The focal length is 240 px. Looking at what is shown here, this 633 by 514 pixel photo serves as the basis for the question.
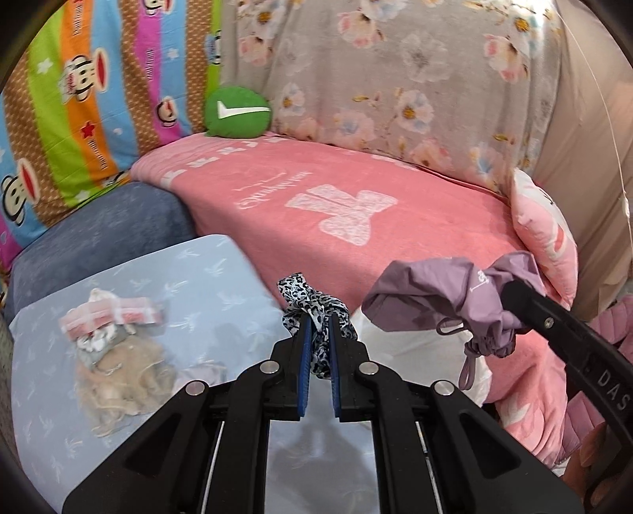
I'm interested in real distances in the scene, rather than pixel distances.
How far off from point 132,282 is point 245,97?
105.6cm

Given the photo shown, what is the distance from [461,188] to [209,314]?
0.900 metres

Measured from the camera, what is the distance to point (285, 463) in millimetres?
202

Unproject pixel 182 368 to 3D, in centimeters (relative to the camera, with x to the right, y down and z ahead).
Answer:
(-19.5, 15.3, 27.5)

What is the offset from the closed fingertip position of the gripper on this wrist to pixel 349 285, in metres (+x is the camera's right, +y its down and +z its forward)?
(0.053, 0.016, 0.331)

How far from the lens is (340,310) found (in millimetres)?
140

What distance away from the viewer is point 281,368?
3.01 inches

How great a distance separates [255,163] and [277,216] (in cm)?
36.6

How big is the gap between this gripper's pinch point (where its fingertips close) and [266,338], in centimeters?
23.6

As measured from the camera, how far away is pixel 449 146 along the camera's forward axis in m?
0.768

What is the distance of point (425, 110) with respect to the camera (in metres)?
0.728

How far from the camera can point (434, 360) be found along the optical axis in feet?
1.374

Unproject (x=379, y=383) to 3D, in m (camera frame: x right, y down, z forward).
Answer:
(0.018, 0.039, 0.068)

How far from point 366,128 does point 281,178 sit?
1.617 feet

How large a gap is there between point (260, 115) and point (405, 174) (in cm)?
77.3

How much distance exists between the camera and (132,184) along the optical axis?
73.4 cm

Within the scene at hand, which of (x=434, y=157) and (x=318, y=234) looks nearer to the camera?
(x=318, y=234)

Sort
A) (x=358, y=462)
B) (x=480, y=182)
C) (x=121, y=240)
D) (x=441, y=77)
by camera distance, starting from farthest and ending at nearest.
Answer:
(x=480, y=182)
(x=441, y=77)
(x=121, y=240)
(x=358, y=462)

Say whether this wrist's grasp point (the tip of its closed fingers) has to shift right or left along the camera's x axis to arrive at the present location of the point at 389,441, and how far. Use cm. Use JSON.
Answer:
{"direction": "right", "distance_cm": 1.7}

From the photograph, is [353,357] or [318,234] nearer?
[353,357]

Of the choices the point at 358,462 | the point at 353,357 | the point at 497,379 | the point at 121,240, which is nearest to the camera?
the point at 353,357

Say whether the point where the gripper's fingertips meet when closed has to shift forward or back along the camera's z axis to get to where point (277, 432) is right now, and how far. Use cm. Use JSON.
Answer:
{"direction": "forward", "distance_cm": 10.2}

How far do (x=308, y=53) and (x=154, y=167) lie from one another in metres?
0.788

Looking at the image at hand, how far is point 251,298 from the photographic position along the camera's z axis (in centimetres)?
39.2

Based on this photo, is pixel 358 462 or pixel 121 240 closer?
pixel 358 462

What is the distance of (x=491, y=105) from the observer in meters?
0.583

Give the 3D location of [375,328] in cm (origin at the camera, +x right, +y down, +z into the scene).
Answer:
(9.9, 12.9, 43.2)
